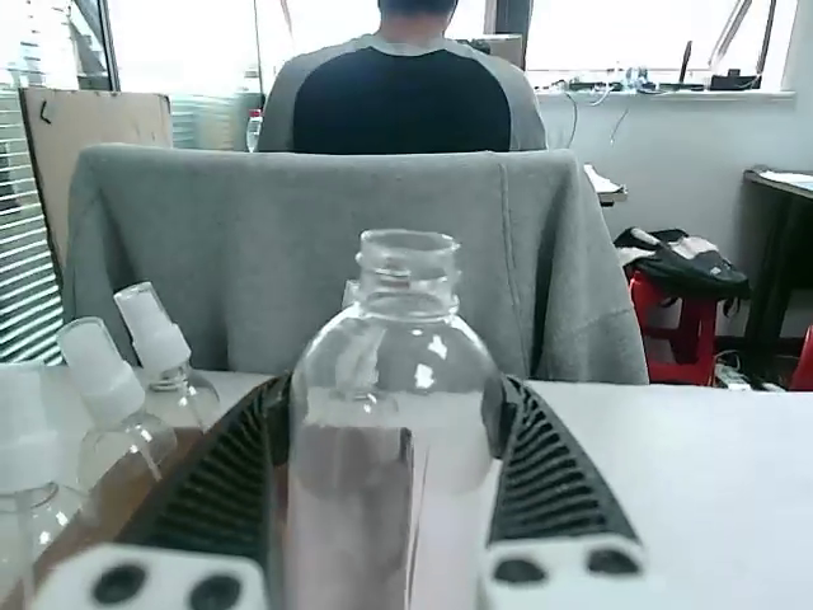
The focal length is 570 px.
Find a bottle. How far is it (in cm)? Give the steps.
Position in the image: (396, 388)
Opposite edges: (292, 417), (484, 425)
Span in pixels = √((484 - 292)² + (425 - 417)²) = 192 px
True span ≈ 4.2 cm
Distance from the camera = focal length × true span / span in pixels = 570 × 4.2 / 192 = 12.5 cm
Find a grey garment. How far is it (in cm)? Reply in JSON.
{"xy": [244, 240], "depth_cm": 52.2}
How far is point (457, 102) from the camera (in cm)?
84.1
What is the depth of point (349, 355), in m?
0.121
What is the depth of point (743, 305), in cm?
213.9
